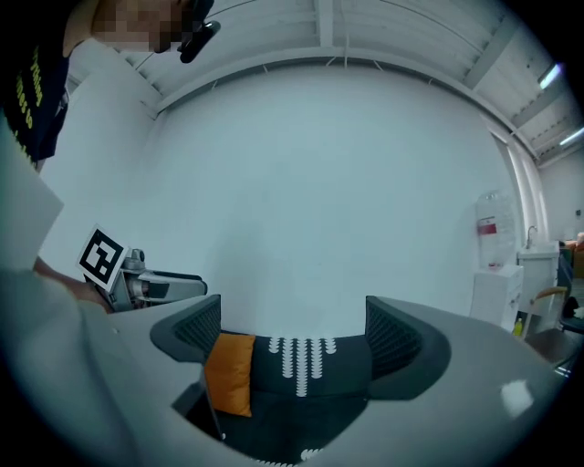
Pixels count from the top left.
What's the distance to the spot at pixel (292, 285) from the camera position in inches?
23.8 inches
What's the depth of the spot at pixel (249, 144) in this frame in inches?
29.0 inches
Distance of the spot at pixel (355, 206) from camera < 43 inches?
yes
